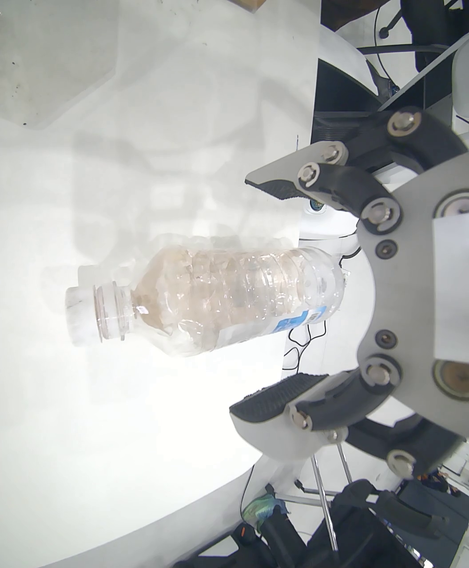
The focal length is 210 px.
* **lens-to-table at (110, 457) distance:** 16.0 cm.
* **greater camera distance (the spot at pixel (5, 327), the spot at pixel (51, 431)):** The spot at pixel (51, 431).
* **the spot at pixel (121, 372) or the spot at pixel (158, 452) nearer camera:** The spot at pixel (121, 372).
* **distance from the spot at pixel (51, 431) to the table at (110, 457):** 5.2 cm.
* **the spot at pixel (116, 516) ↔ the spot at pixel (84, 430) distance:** 10.6 cm.
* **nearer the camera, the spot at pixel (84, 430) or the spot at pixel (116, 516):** The spot at pixel (84, 430).
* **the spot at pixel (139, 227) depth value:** 13.8 cm.
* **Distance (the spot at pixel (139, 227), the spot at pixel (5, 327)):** 9.6 cm.
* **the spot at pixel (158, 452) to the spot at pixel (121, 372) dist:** 9.3 cm.
